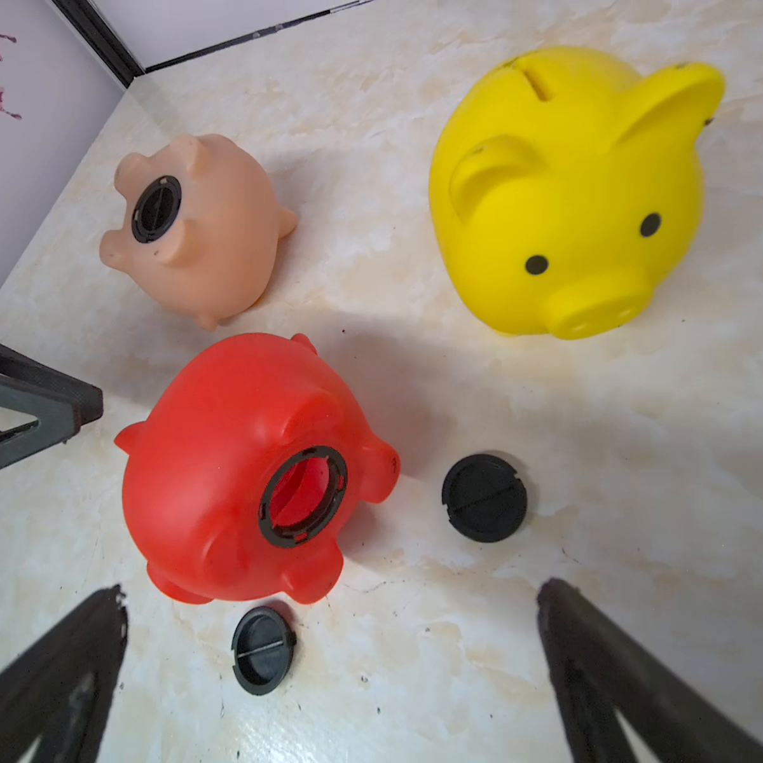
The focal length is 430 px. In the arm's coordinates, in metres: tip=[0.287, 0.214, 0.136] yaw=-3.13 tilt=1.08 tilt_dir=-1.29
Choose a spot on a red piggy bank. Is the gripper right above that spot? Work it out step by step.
Red piggy bank: pixel (224, 457)
Where the gripper would land: (456, 632)
Offset right in the picture: about -0.052 m
Offset up in the picture: about 0.049 m
Picture right, in the arm's axes = (cos(yaw), sin(yaw)) = (cos(-3.13), sin(-3.13)) = (-1.000, -0.012)
Picture up, in the arm's axes = (-sin(yaw), cos(yaw)) = (0.012, -1.000)
Move = offset right * picture right + offset up * picture up = -0.052 * (-1.000, -0.012) + 0.049 * (0.012, -1.000) = (0.053, -0.048) m
Goal = tip + move = (0.287, 0.214) + (0.053, -0.048) = (0.340, 0.166) m
Distance to move = sqrt(0.053^2 + (-0.048)^2) = 0.072 m
Lined up (within 0.02 m)? 0.072 >= 0.02, so no
